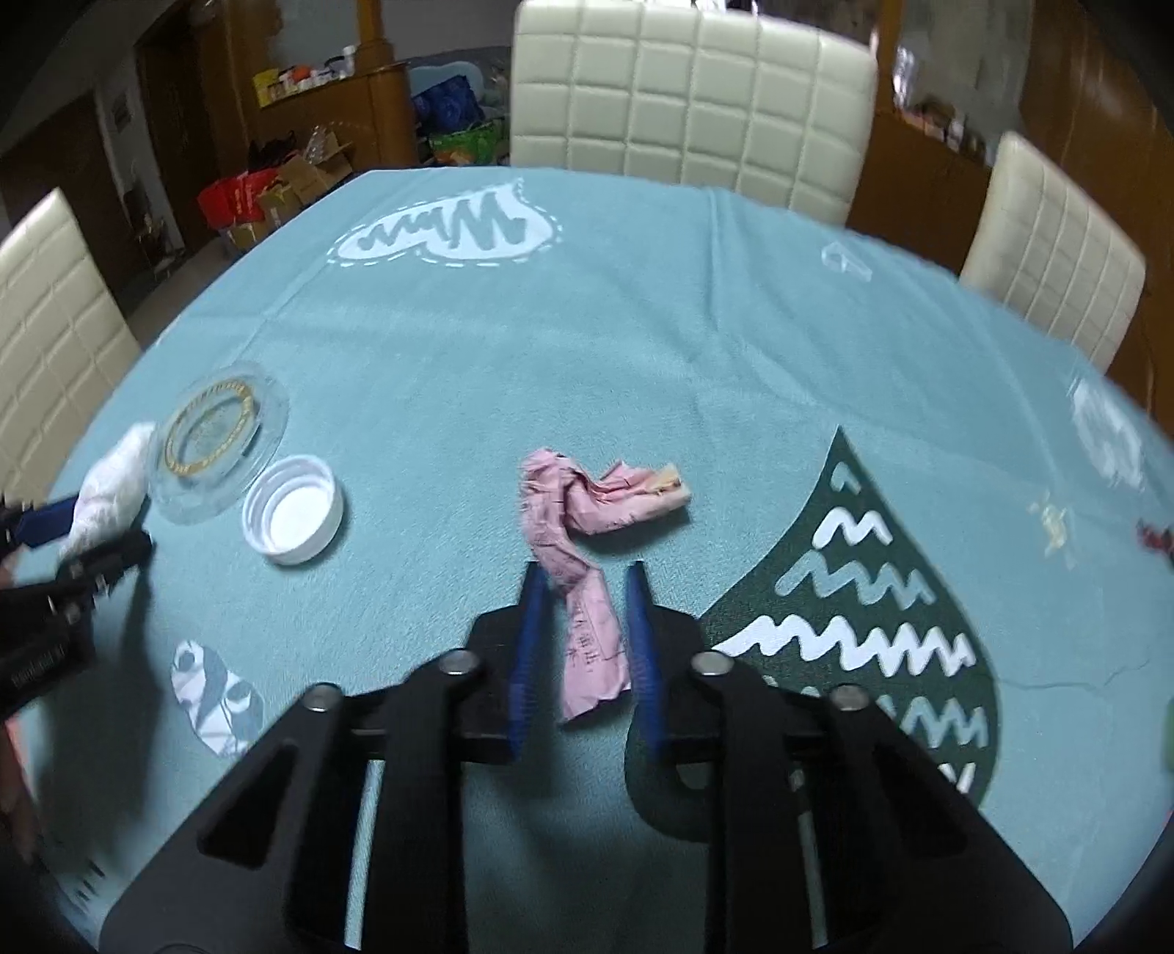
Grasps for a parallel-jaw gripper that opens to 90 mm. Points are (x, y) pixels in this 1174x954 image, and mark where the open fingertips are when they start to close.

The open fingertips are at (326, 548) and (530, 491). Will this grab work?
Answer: No

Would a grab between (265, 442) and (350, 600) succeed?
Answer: Yes

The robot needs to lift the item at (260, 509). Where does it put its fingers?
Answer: [[241, 572], [351, 454]]

